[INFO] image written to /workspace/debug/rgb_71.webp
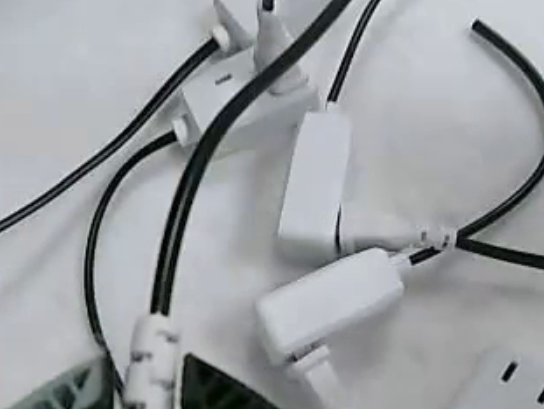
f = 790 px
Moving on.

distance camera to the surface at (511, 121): 30.6 centimetres.
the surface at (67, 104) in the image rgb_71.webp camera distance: 33.1 centimetres.
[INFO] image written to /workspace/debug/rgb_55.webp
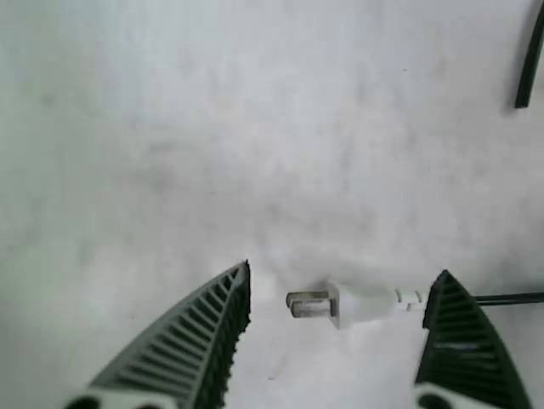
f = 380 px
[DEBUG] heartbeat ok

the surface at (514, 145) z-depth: 14.0 centimetres.
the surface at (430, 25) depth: 13.6 centimetres.
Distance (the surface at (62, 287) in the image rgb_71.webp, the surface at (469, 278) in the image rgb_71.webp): 15.2 centimetres.
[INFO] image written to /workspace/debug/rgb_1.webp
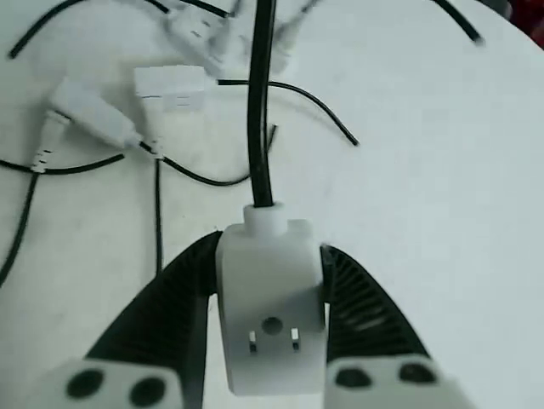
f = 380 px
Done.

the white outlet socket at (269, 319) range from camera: 11.7 centimetres.
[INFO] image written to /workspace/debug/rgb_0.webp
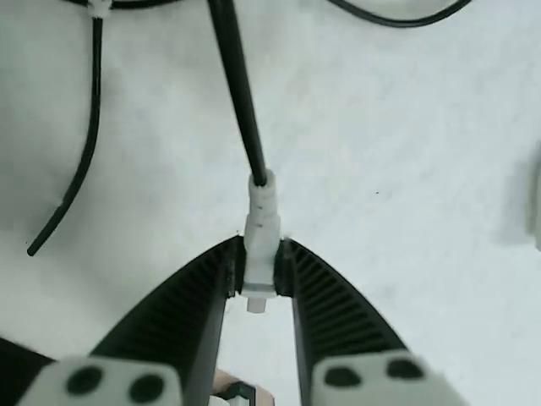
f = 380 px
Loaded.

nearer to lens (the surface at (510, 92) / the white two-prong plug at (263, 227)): The white two-prong plug at (263, 227).
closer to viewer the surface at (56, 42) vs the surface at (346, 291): The surface at (346, 291).
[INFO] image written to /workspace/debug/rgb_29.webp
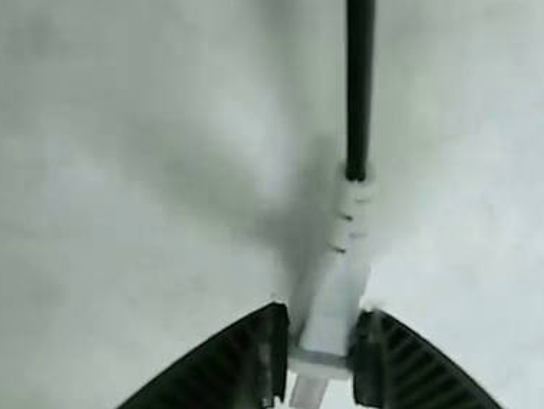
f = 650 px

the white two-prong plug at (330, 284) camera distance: 12.4 centimetres.
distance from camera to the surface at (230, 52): 11.1 centimetres.
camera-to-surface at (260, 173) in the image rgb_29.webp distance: 12.1 centimetres.
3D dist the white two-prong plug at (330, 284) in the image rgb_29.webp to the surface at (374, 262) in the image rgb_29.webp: 1.0 centimetres.
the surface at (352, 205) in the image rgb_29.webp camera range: 11.7 centimetres.
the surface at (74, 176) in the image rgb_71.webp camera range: 31.1 centimetres.
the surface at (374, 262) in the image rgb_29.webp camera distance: 12.7 centimetres.
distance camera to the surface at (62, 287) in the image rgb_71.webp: 30.4 centimetres.
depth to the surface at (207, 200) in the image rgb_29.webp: 12.6 centimetres.
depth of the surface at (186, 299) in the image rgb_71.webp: 29.7 centimetres.
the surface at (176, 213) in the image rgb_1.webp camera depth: 26.6 centimetres.
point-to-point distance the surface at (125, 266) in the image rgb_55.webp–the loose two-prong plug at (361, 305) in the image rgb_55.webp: 8.9 centimetres.
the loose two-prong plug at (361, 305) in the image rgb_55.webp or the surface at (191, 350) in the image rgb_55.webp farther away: The loose two-prong plug at (361, 305) in the image rgb_55.webp.
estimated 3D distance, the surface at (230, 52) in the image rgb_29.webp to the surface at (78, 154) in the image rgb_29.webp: 3.6 centimetres.
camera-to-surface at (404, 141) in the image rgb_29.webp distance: 11.4 centimetres.
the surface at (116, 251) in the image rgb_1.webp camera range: 25.1 centimetres.
